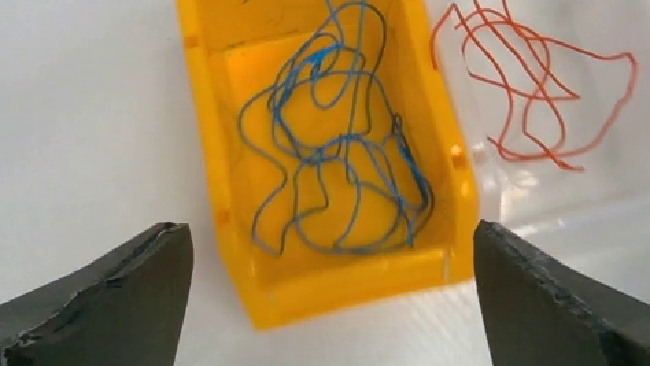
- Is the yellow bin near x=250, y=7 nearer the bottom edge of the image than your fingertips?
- No.
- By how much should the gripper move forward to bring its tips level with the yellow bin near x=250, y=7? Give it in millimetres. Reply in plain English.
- The yellow bin near x=250, y=7 lies ahead of the gripper tips, along the gripper axis, by 189 mm.
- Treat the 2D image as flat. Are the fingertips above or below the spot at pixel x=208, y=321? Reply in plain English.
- In the 2D image, the fingertips are above the spot at pixel x=208, y=321.
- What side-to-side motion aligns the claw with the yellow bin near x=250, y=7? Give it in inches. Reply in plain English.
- Laterally, the yellow bin near x=250, y=7 lies away from the gripper tips by 1.8 in left.
